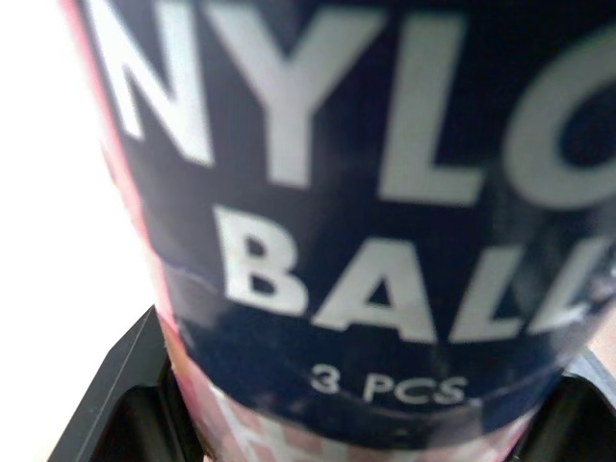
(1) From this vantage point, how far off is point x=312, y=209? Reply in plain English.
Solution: The distance from the camera to point x=312, y=209 is 0.040 meters.
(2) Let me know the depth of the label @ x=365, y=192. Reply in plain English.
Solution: The range from the camera to the label @ x=365, y=192 is 0.038 meters.
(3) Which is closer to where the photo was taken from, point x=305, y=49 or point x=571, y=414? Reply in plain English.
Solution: Of point x=571, y=414 and point x=305, y=49, the one nearer the lens is point x=305, y=49.
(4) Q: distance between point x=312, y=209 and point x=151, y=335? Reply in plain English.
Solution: The Euclidean distance from point x=312, y=209 to point x=151, y=335 measures 0.045 meters.
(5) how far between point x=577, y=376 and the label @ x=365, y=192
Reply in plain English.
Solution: The direct distance between point x=577, y=376 and the label @ x=365, y=192 works out to 0.052 meters.
